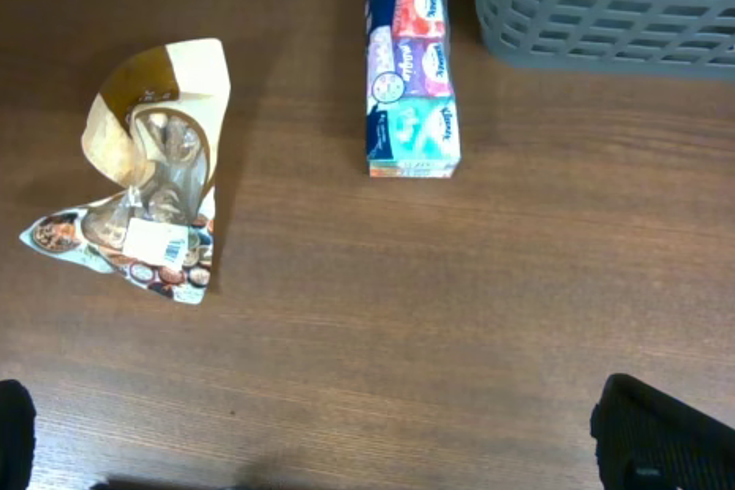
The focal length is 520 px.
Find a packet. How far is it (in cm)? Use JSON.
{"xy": [138, 234], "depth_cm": 40.5}
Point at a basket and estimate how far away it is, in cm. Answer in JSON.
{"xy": [718, 10], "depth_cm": 33.5}
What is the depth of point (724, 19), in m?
0.345
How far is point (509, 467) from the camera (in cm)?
39.5
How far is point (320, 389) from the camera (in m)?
0.417
